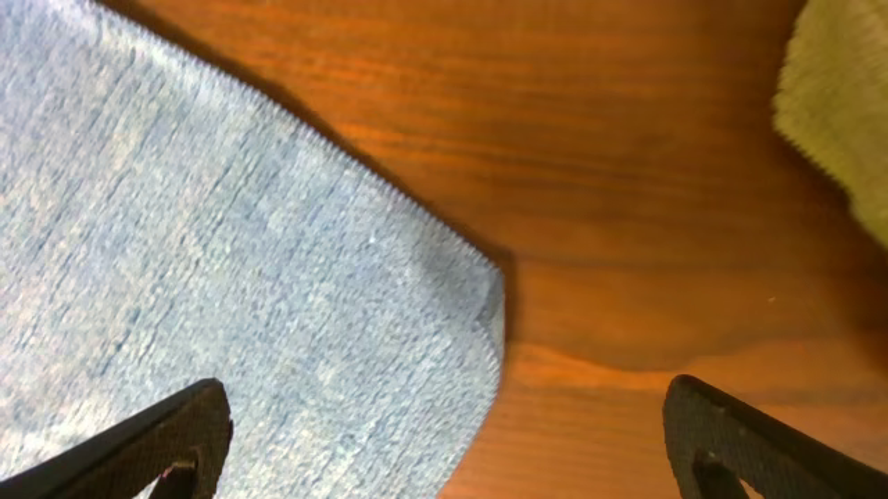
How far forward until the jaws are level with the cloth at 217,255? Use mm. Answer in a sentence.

Moving straight along its axis, the tool tip reaches the level of the cloth at 217,255 after 83 millimeters.

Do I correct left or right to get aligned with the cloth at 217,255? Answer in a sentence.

Relative to the gripper, the cloth at 217,255 is on the left.

